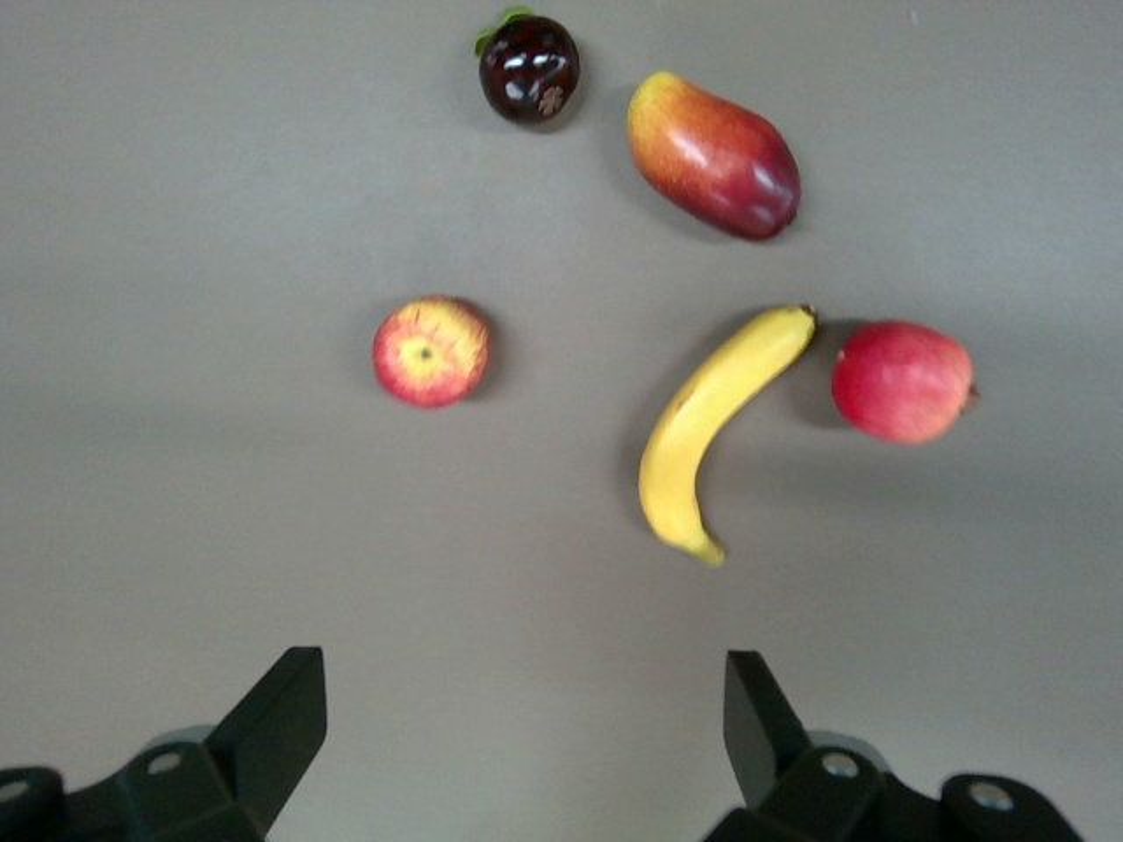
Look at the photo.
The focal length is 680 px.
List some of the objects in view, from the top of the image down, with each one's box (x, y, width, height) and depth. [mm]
red yellow apple: [628, 70, 174, 170], 391 mm
red yellow apple: [372, 295, 118, 114], 423 mm
yellow banana: [639, 305, 177, 262], 434 mm
red yellow apple: [832, 319, 145, 125], 398 mm

